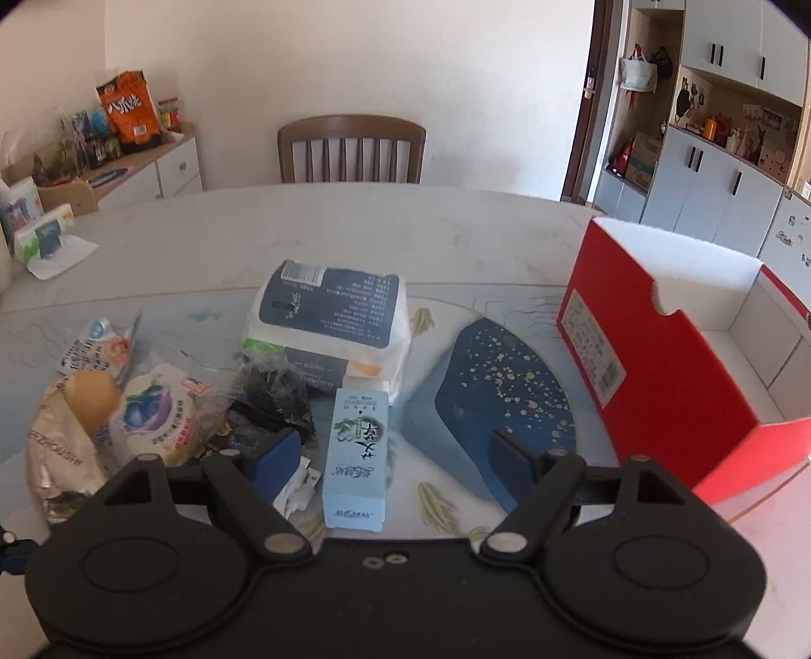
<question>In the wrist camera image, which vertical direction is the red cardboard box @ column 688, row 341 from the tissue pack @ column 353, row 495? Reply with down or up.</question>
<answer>up</answer>
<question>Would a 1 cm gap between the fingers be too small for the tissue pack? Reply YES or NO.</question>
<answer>YES.</answer>
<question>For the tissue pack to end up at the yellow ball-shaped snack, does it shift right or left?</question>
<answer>left</answer>
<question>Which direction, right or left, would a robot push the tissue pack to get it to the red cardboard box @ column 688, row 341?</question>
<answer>right</answer>
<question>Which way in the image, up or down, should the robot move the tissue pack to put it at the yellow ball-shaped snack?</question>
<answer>up</answer>
